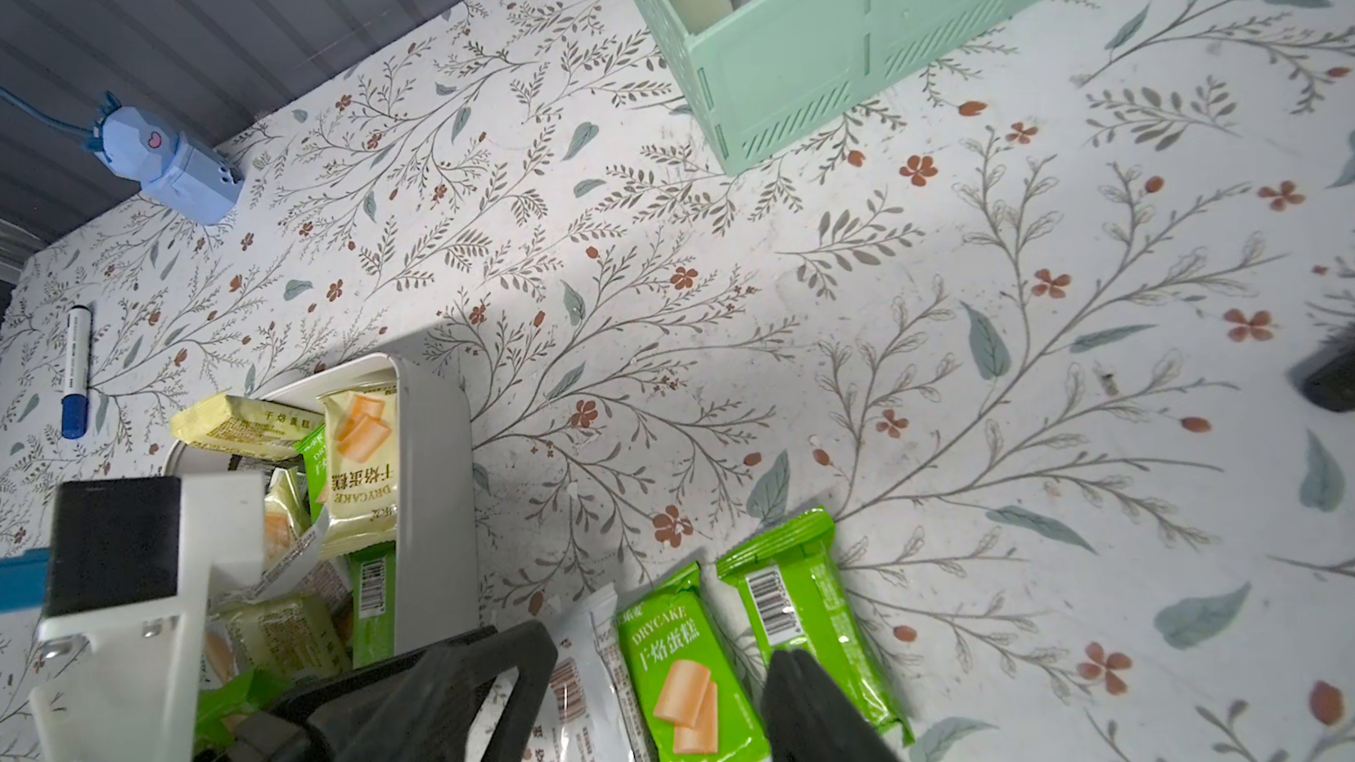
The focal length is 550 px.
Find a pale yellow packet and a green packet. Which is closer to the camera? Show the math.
Pale yellow packet: at (360, 408), depth ≈ 29.3 cm
Green packet: at (704, 723), depth ≈ 22.4 cm
Depths: 22.4 < 29.3
Closer: green packet
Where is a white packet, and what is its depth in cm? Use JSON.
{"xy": [589, 739], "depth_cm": 25.1}
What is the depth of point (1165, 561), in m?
0.20
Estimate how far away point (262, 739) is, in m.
0.14
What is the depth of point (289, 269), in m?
0.47
